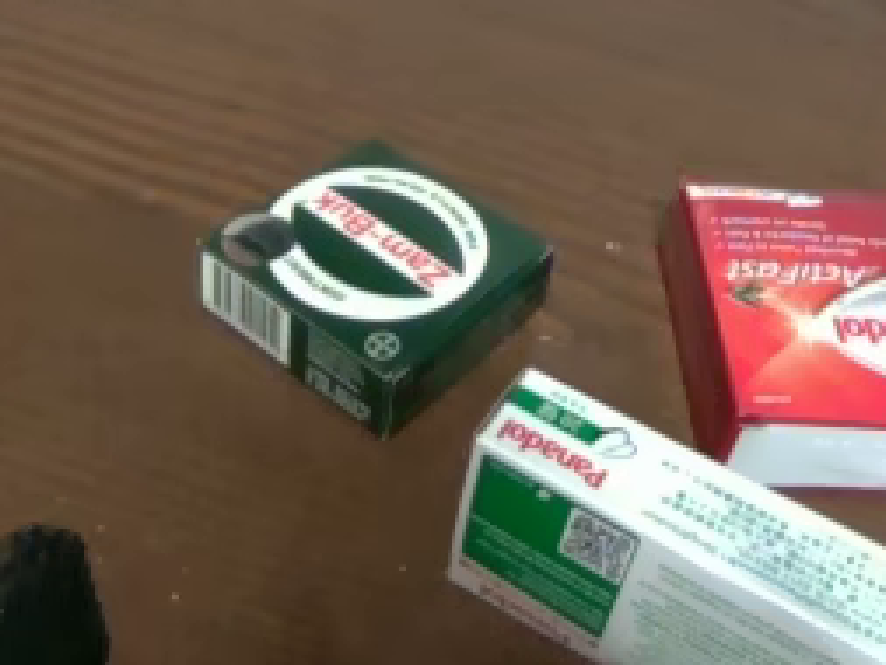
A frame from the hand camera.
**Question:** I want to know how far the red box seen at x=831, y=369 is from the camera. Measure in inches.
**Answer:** 11.1

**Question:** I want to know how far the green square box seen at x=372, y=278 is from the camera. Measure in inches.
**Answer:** 11.0

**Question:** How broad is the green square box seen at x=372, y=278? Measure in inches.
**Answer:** 2.6

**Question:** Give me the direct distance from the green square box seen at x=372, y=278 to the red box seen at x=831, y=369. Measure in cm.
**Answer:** 11.5

